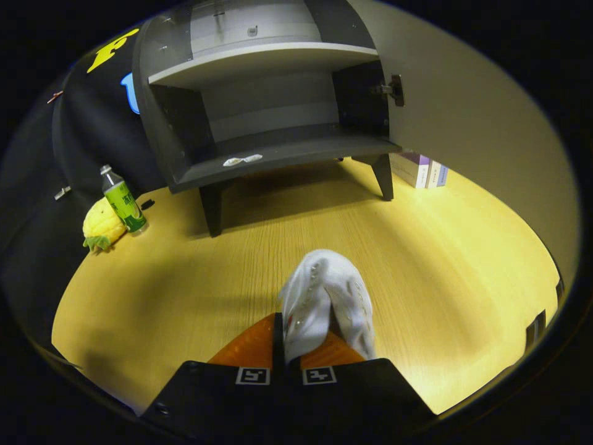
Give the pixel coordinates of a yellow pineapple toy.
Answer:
(100, 225)

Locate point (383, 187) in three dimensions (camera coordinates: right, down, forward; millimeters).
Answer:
(158, -73, 337)

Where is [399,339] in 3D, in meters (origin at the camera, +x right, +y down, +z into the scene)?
(0.106, 0.132, 0.150)

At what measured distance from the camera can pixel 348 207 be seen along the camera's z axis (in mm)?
353

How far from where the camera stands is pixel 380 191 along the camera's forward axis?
1.257ft

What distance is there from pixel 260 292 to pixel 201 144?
1.174 feet

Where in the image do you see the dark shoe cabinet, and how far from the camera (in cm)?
(265,98), 40.6 cm

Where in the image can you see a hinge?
[391, 89]

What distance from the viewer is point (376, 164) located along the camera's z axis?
31.2 cm

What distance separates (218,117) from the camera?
0.416 meters

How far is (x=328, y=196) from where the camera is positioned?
39.3 centimetres

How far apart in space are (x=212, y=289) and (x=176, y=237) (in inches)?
7.21

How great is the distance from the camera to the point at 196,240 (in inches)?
13.08

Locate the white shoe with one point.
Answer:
(328,295)

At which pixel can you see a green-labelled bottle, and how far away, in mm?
(123, 201), 323 mm

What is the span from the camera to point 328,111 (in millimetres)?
450

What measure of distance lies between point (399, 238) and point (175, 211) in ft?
1.609

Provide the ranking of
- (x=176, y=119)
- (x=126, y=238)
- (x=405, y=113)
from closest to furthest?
(x=405, y=113) → (x=176, y=119) → (x=126, y=238)

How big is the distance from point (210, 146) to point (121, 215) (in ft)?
0.937

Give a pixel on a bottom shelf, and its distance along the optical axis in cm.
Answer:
[283,154], 26.1 cm

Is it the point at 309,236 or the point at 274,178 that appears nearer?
the point at 309,236

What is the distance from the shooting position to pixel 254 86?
1.240 feet

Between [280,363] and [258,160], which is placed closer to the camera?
[280,363]
